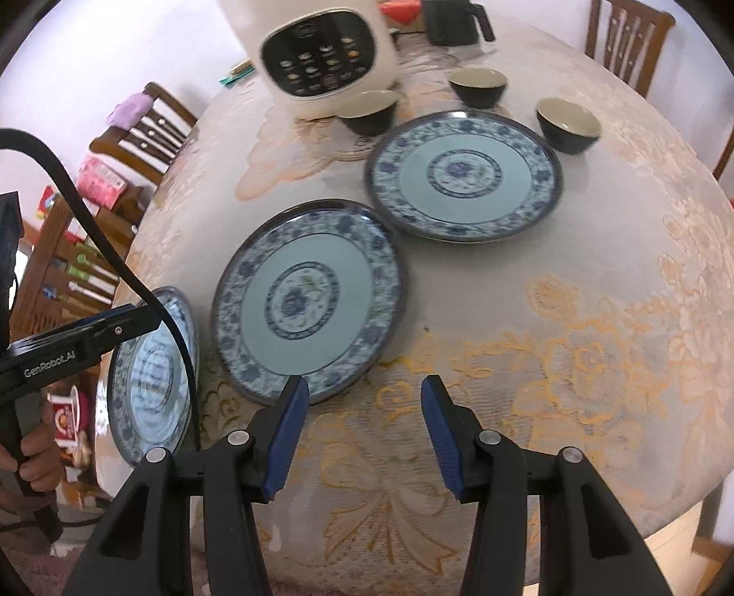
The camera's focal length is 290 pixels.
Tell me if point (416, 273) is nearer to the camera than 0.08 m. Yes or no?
no

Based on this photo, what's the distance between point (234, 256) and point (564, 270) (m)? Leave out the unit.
0.237

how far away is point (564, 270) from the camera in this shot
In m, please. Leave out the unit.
0.146

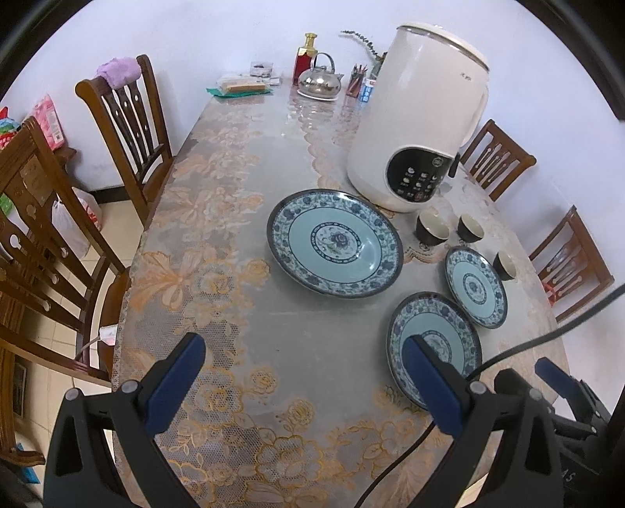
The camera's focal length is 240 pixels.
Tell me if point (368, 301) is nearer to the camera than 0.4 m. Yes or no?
yes

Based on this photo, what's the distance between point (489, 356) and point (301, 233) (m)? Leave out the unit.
0.321

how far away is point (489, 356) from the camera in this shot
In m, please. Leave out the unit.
0.244

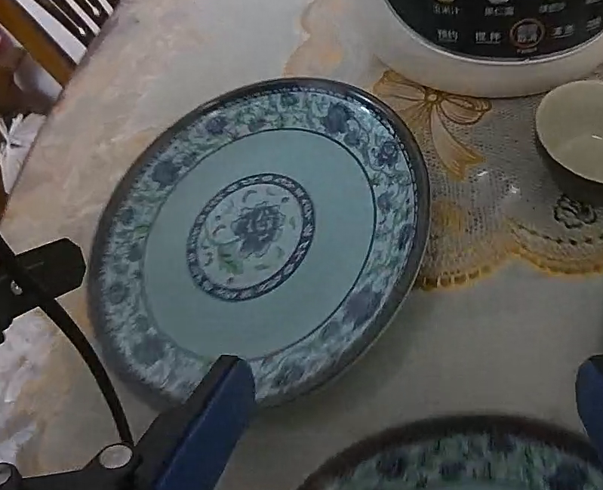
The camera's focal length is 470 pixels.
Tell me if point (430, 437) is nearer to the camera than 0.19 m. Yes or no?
yes

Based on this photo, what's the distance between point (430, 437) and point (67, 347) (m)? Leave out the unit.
0.200

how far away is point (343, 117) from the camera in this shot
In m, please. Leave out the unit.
0.225

